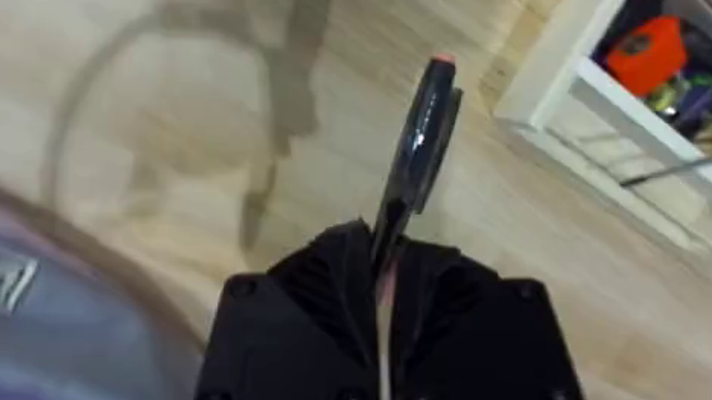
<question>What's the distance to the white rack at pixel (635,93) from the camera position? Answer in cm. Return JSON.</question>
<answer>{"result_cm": 28.6}</answer>
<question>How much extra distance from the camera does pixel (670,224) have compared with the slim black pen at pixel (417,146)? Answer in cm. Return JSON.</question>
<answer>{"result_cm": 16.3}</answer>
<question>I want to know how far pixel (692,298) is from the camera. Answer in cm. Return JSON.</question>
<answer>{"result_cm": 38.4}</answer>
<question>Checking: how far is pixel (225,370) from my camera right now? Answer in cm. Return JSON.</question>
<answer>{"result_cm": 12.3}</answer>
